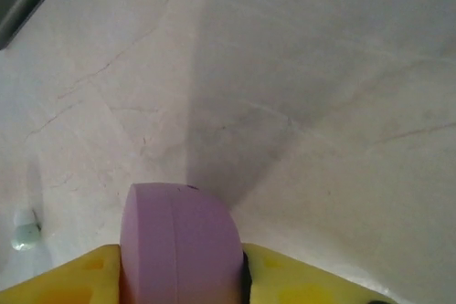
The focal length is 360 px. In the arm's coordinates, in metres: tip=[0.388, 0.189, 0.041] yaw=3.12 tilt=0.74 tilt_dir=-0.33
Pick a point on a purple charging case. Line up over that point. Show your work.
Purple charging case: at (180, 262)
Spot straight below the gripper: (240, 224)
Offset right in the picture ≈ 0.011 m (measured parallel to the ground, though from here the point appears left of the landing spot)
Offset up in the picture ≈ 0.012 m (measured parallel to the ground, though from here the point appears below the landing spot)
Picture right, in the arm's axes = (cos(yaw), sin(yaw)) = (cos(3.12), sin(3.12)) = (-1.000, 0.022)
Picture up, in the arm's axes = (-sin(yaw), cos(yaw)) = (-0.022, -1.000)
Move = offset right × picture right + offset up × picture up = 0.011 × (-1.000, 0.022) + 0.012 × (-0.022, -1.000) = (-0.011, -0.012) m
Goal = tip + move = (0.388, 0.189) + (-0.011, -0.012) = (0.377, 0.177) m
Length of the move = √((-0.011)² + (-0.012)²) = 0.016 m
Lined up before moving (within 0.02 m)? 0.016 < 0.02, so yes
